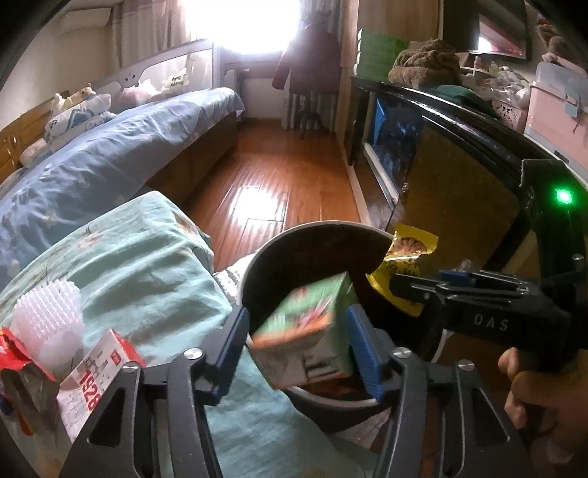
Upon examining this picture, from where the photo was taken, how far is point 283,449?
0.09 m

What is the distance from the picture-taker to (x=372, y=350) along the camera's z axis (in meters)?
0.07

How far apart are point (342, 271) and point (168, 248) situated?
20.8 centimetres

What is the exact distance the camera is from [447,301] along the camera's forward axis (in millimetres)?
100

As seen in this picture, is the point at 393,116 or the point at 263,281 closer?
the point at 263,281

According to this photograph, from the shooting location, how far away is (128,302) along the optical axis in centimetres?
15.3

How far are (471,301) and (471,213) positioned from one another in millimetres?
271

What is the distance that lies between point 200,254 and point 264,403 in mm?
165

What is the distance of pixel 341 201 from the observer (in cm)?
115.0

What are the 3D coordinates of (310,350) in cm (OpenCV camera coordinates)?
(0.7, 4.7, 8.8)

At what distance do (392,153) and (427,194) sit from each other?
346 mm

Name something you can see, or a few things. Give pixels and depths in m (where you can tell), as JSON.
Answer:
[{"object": "dark cabinet", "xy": [460, 183], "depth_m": 0.301}, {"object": "teal cloth", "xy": [139, 264], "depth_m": 0.179}, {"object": "blue bed", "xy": [109, 153]}, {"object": "white bristly brush", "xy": [50, 320]}, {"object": "green carton", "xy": [309, 331], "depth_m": 0.087}, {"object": "red wrapper", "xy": [13, 353]}]

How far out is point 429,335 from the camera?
0.583ft

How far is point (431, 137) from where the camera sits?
0.38 meters

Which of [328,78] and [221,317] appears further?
[328,78]

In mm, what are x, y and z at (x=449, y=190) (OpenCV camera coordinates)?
(278, -91, 336)

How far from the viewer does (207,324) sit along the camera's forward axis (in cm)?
14.6
